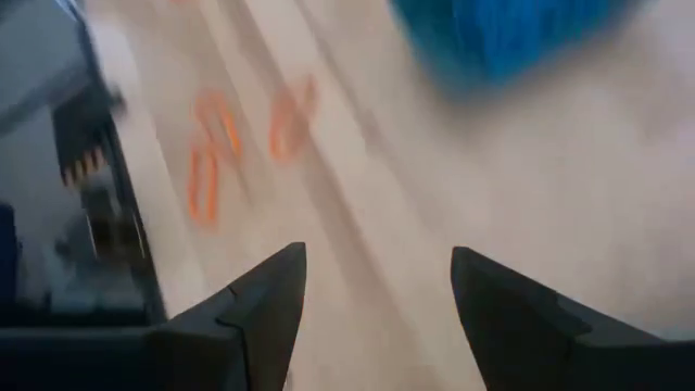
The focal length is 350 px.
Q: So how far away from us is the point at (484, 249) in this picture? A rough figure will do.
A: About 24 centimeters.
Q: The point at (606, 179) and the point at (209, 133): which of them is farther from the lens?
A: The point at (209, 133).
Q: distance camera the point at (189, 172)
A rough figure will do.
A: About 32 centimeters.
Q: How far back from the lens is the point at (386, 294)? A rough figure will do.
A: About 25 centimeters.
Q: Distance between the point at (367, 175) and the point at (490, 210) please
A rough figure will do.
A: About 9 centimeters.
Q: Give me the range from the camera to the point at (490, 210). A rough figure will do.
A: About 24 centimeters.
